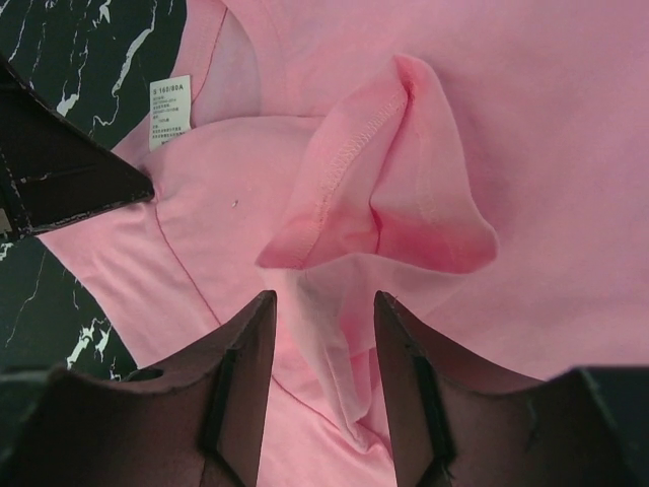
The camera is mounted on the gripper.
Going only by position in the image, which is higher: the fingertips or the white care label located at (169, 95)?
the white care label located at (169, 95)
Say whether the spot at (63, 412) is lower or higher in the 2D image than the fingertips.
lower
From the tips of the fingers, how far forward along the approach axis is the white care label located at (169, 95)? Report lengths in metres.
~0.140 metres
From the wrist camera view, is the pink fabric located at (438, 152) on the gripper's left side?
no
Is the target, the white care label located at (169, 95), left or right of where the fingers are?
left
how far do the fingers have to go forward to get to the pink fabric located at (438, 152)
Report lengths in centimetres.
~5.1 centimetres
